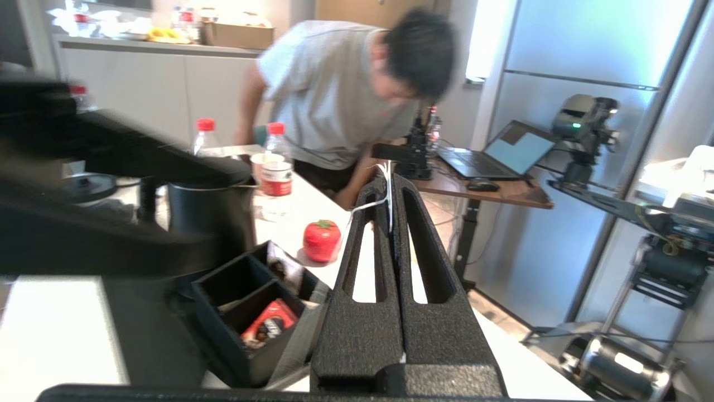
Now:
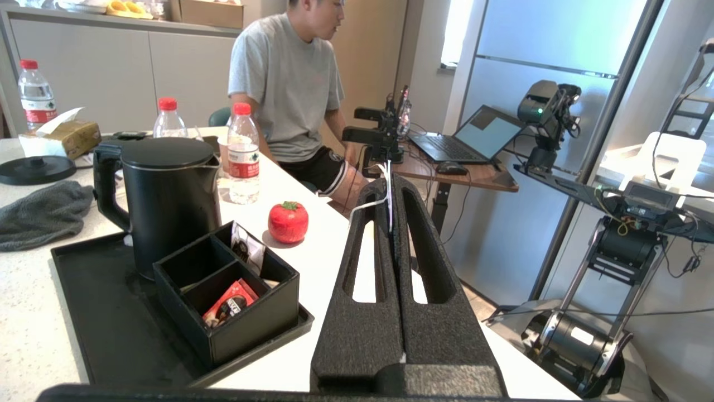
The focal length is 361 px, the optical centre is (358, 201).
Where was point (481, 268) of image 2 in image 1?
[513, 287]
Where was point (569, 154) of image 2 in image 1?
[606, 169]
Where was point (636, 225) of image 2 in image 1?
[684, 244]
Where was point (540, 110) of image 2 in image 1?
[575, 125]
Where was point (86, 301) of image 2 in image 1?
[128, 318]
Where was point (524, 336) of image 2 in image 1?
[562, 360]
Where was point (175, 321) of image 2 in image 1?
[213, 341]
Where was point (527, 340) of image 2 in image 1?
[565, 365]
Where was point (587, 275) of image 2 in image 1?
[630, 297]
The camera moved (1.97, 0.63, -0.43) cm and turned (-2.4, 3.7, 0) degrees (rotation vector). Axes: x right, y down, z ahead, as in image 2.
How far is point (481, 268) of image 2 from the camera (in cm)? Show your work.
Same point in image 1: (513, 287)
Lens distortion: small
Corrected for the turn = (513, 287) rotated by (2.4, -3.7, 0) degrees = (485, 269)
Disparity in x = 485 - 481 = 4 px, too small to triangulate
Estimated depth ~ 178.7 cm
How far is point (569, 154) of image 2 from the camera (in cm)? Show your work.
Same point in image 1: (606, 169)
Lens distortion: small
Corrected for the turn = (606, 169) rotated by (2.4, -3.7, 0) degrees = (574, 155)
Disparity in x = 574 - 569 = 5 px, too small to triangulate
Estimated depth ~ 141.1 cm
